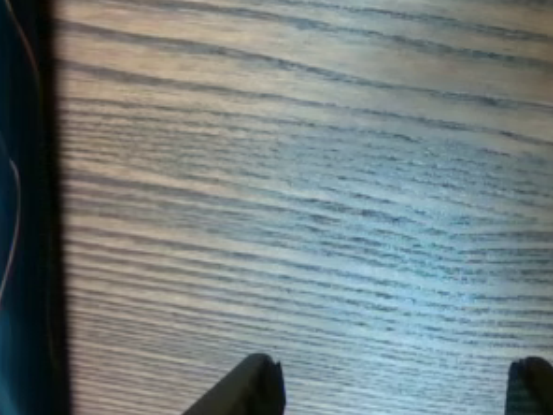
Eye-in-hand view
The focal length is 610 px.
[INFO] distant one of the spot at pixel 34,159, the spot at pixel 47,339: The spot at pixel 47,339
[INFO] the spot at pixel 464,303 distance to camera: 0.150 metres
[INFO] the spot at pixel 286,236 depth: 0.157 metres
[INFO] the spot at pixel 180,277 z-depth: 0.174 metres
